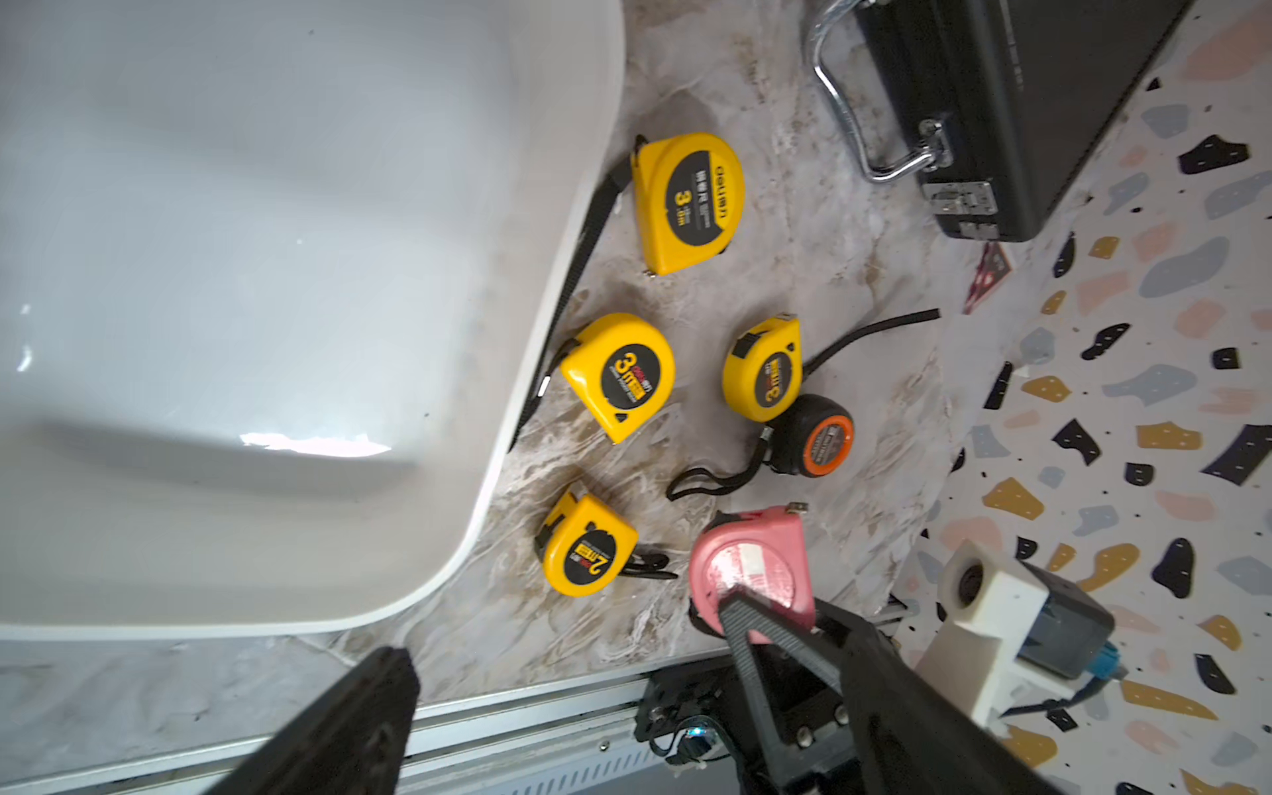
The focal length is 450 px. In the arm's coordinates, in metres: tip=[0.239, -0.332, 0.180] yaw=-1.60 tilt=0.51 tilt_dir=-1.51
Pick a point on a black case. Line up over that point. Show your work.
Black case: pixel (1027, 73)
Spot straight below the gripper: (504, 453)
Offset right in the picture ≈ 0.286 m
Offset up in the picture ≈ 0.141 m
Picture right, in the arm's axes = (cos(yaw), sin(yaw)) = (cos(-1.60), sin(-1.60)) = (-0.029, -1.000)
Picture up, in the arm's axes = (-sin(yaw), cos(yaw)) = (1.000, -0.029)
Move = offset right × picture right + offset up × picture up = 0.286 × (-0.029, -1.000) + 0.141 × (1.000, -0.029) = (0.133, -0.290) m
New position = tip + move = (0.239, -0.332) + (0.133, -0.290) = (0.372, -0.622) m
Distance to move = √(0.133² + (-0.290)²) = 0.319 m
Already lined up (within 0.02 m)? 0.319 ≥ 0.02, so no
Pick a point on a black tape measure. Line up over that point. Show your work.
Black tape measure: pixel (805, 437)
Spot straight below the gripper: (504, 453)
Offset right in the picture ≈ 0.210 m
Offset up in the picture ≈ -0.056 m (measured parallel to the ground, though from here the point appears above the landing spot)
Picture right, in the arm's axes = (cos(yaw), sin(yaw)) = (cos(-1.60), sin(-1.60)) = (-0.029, -1.000)
Picture up, in the arm's axes = (-sin(yaw), cos(yaw)) = (1.000, -0.029)
Move = offset right × picture right + offset up × picture up = 0.210 × (-0.029, -1.000) + (-0.056) × (1.000, -0.029) = (-0.062, -0.208) m
New position = tip + move = (0.239, -0.332) + (-0.062, -0.208) = (0.177, -0.540) m
Distance to move = √((-0.062)² + (-0.208)²) = 0.217 m
Already lined up (within 0.02 m)? 0.217 ≥ 0.02, so no
